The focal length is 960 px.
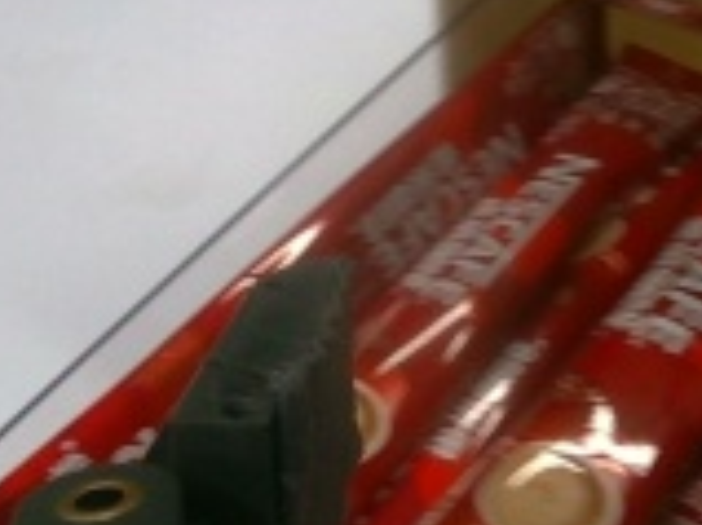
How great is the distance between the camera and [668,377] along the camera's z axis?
121 millimetres

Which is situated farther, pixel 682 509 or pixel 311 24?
pixel 311 24

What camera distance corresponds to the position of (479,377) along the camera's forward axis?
0.476 feet

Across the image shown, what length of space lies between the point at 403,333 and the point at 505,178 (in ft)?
0.120

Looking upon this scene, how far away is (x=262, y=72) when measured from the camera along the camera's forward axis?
33.0 cm

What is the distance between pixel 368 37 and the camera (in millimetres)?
343

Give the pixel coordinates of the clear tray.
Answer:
(192,333)

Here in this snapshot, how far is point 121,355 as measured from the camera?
14.1 centimetres

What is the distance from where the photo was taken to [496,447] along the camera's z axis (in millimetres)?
122

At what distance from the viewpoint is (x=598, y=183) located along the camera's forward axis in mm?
159

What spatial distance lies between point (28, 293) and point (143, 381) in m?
0.130

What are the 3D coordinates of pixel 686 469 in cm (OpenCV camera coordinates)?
(4.2, 2.6, 11.6)

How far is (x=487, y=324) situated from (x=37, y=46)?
26.6cm

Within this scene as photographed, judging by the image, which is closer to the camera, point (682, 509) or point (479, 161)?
point (682, 509)

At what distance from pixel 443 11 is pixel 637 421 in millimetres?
83

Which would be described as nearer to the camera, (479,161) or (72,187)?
(479,161)

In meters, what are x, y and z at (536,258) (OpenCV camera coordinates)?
(0.030, -0.001, 0.152)

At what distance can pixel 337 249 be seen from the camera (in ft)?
0.505
